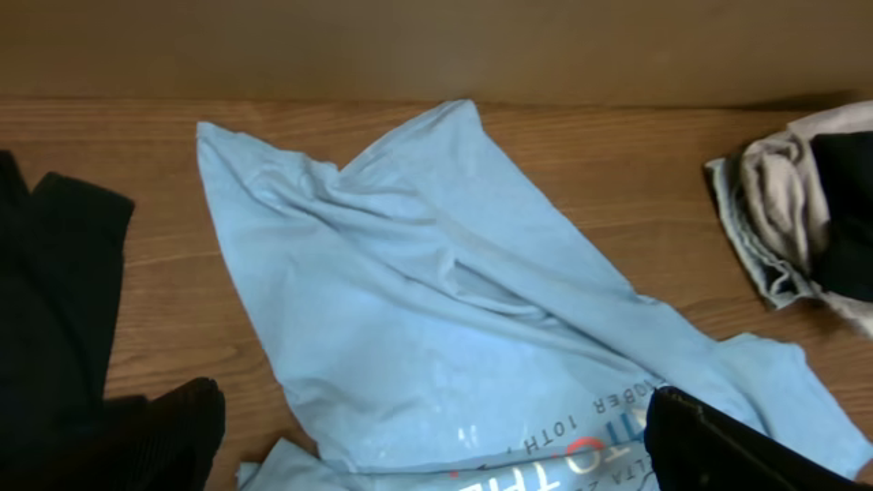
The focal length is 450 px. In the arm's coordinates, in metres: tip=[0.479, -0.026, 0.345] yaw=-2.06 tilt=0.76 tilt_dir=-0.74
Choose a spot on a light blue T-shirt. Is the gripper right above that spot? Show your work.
Light blue T-shirt: at (474, 353)
Spot straight below the gripper: (353, 376)
Gap right in the picture ≈ 0.120 m
Gap up in the picture ≈ 0.023 m
Picture right, in the arm's axes = (cos(yaw), sin(yaw)) = (cos(-2.06), sin(-2.06)) = (-0.470, -0.883)
Picture up, in the arm's axes = (-sin(yaw), cos(yaw)) = (0.883, -0.470)
Move = gap right · picture right + gap up · picture up = 0.120 · (-0.470, -0.883) + 0.023 · (0.883, -0.470) = (-0.036, -0.117) m
New position = tip + move = (0.479, -0.026) + (-0.036, -0.117) = (0.443, -0.143) m
Distance to move = √((-0.036)² + (-0.117)²) = 0.122 m
Lined up (within 0.02 m)? 0.122 ≥ 0.02, so no
